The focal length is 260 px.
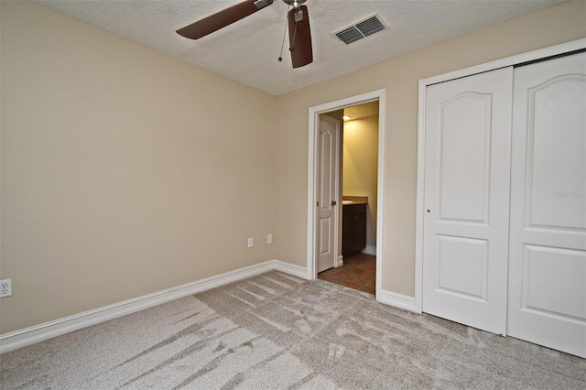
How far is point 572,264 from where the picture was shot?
186cm

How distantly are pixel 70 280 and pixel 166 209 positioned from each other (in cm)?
94

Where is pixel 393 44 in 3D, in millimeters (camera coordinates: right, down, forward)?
(939, -1410, 2410)

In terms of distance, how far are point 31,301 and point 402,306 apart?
3160mm

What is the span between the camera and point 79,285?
216 cm

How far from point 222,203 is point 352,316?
6.29 ft

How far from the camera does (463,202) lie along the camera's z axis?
2.28m

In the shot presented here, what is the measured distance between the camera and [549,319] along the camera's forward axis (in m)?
1.93

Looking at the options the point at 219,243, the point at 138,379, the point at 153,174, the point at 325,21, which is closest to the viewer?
the point at 138,379

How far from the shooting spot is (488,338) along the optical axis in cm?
206

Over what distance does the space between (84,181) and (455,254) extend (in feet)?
10.8

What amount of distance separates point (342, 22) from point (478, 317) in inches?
107

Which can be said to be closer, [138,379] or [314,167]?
[138,379]

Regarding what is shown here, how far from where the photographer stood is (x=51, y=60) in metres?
2.01

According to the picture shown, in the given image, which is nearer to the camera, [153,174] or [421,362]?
[421,362]

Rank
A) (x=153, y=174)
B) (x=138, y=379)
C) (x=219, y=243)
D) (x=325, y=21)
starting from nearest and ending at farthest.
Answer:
(x=138, y=379) → (x=325, y=21) → (x=153, y=174) → (x=219, y=243)

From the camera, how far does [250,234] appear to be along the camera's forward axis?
3529mm

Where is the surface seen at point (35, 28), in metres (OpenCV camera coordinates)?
(-1.93, -1.25, 1.93)

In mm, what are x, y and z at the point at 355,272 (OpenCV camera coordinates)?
(910, 1122, 3734)

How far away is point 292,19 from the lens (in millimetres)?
1580

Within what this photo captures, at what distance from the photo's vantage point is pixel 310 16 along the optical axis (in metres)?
2.03

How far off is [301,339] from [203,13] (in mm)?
2671

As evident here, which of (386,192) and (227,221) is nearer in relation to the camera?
(386,192)
